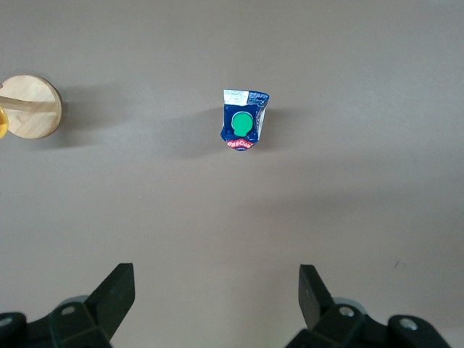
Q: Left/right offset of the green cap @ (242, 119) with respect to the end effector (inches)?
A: right: 1
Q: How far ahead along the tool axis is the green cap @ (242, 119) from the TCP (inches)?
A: 11
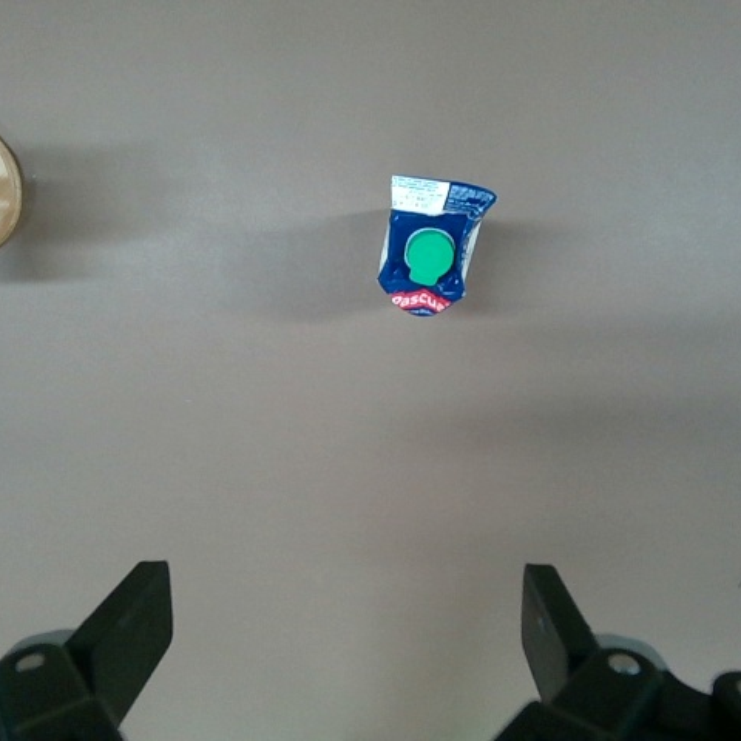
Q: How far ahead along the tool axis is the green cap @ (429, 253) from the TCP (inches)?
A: 9
